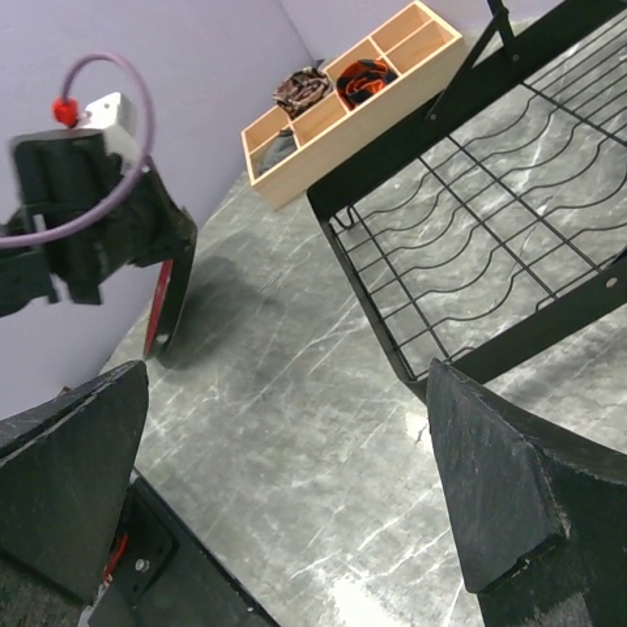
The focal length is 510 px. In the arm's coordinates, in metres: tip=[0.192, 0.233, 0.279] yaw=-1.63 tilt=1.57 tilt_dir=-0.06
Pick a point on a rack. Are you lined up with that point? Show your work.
Rack: at (555, 169)
Spot straight below the gripper: (543, 568)
Gap right in the picture ≈ 0.107 m
Gap up in the picture ≈ 0.325 m
Picture right, in the arm's axes = (cos(yaw), sin(yaw)) = (cos(-1.63), sin(-1.63)) = (-0.059, -0.998)
Picture up, in the arm's axes = (-sin(yaw), cos(yaw)) = (0.998, -0.059)
Move = gap right * picture right + gap up * picture up = 0.107 * (-0.059, -0.998) + 0.325 * (0.998, -0.059) = (0.318, -0.126) m
Target = tip + move = (0.192, 0.233) + (0.318, -0.126) = (0.510, 0.107) m
Distance to move = sqrt(0.318^2 + (-0.126)^2) = 0.342 m
Lined up (within 0.02 m)? 0.342 >= 0.02, so no
